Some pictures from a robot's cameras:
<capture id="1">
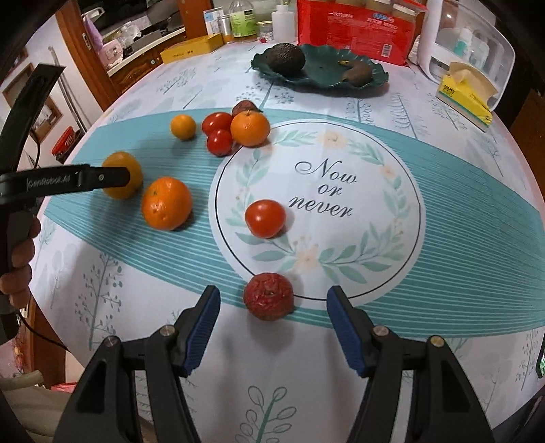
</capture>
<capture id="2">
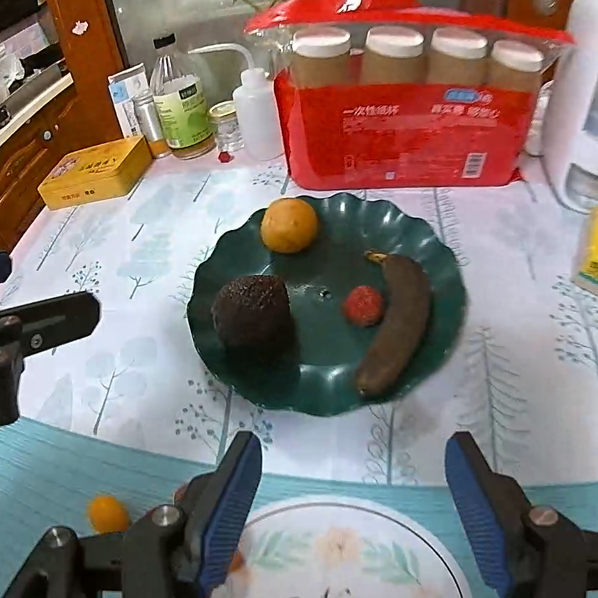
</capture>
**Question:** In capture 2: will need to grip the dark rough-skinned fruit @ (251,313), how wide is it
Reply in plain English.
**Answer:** The dark rough-skinned fruit @ (251,313): about 61 millimeters.

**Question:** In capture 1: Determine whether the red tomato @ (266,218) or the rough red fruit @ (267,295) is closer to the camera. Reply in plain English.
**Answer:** The rough red fruit.

